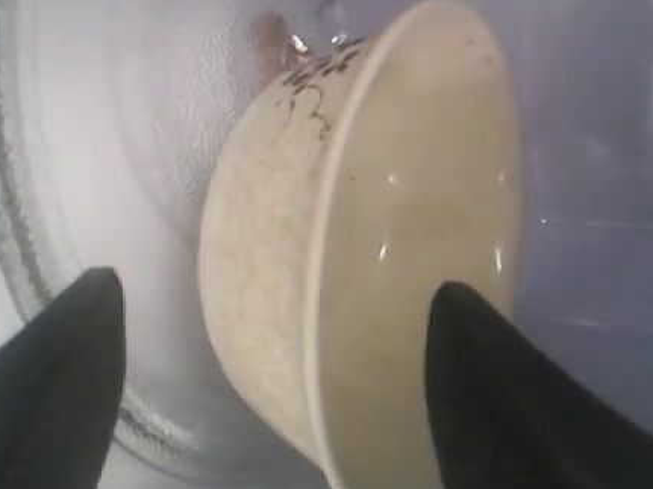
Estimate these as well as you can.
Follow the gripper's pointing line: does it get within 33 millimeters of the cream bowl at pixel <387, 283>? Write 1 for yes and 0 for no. 0
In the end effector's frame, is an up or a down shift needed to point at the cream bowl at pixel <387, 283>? Move the gripper down.
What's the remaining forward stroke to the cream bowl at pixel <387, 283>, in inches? 3.5 inches more.
